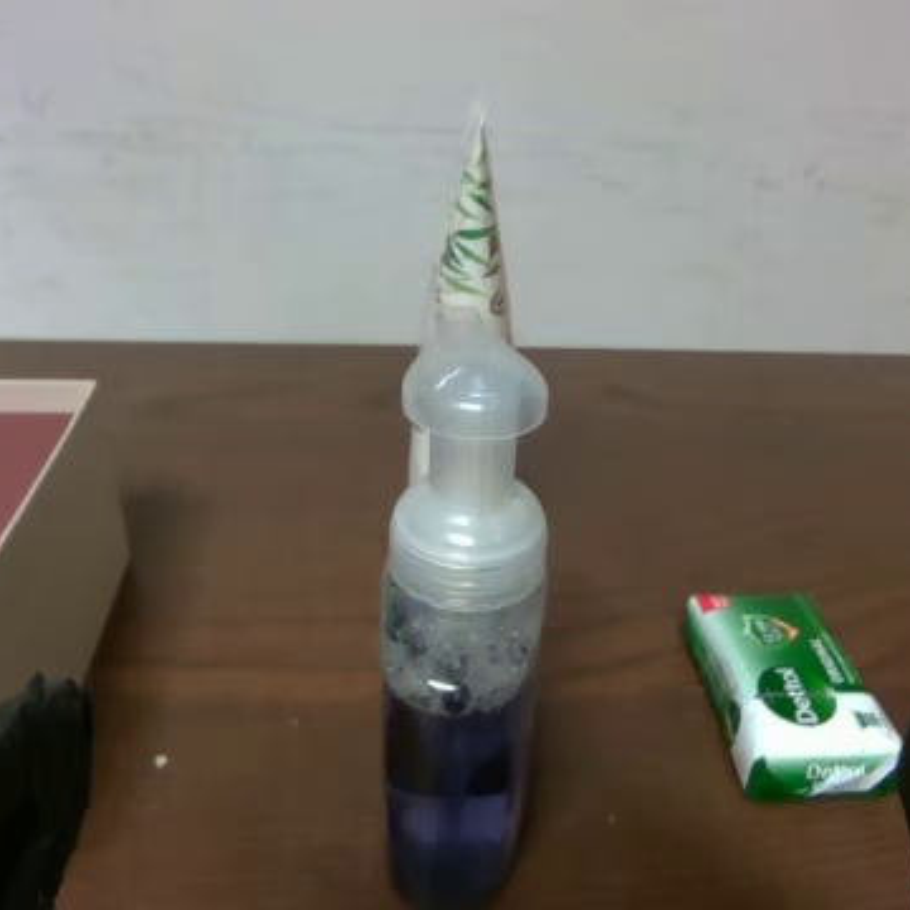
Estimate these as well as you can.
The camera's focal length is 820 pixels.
Straight-line range from the fingertips to the green soap pack at column 812, row 736: 0.23 m.
